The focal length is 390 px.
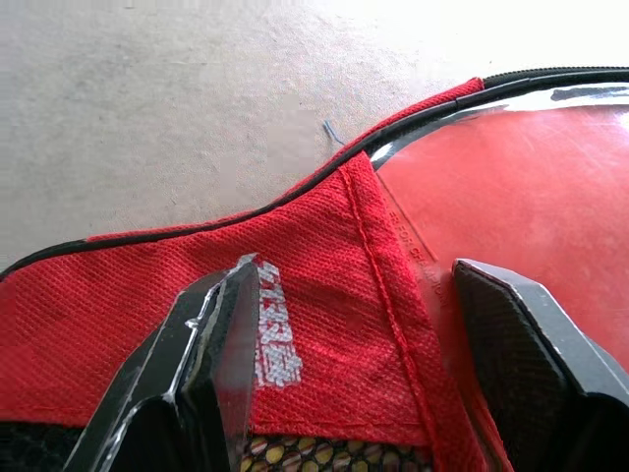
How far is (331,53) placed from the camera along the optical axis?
15.4cm

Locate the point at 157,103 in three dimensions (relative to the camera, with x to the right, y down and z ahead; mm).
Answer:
(-58, -51, 147)

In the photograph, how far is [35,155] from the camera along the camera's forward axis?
0.140 meters

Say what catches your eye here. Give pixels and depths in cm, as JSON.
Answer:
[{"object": "white logo", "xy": [279, 345], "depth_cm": 9.6}]

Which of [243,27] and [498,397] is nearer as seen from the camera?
[498,397]

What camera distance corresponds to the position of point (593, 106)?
0.124 meters

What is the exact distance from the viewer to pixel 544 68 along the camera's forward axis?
12.9cm

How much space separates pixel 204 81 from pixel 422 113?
0.084 meters

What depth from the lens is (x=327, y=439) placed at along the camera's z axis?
85 millimetres

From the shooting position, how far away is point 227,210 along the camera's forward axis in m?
0.123

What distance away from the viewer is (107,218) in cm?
12.5

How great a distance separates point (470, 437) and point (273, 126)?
4.33 inches

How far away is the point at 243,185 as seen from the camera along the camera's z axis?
127mm

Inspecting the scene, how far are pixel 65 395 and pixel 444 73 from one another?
157 millimetres

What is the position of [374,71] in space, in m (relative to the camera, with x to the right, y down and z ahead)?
(0.025, -0.063, 0.148)

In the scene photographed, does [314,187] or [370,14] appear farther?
[370,14]

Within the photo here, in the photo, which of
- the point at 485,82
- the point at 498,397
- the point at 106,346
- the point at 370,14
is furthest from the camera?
the point at 370,14

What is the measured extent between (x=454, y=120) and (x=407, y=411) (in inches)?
3.51
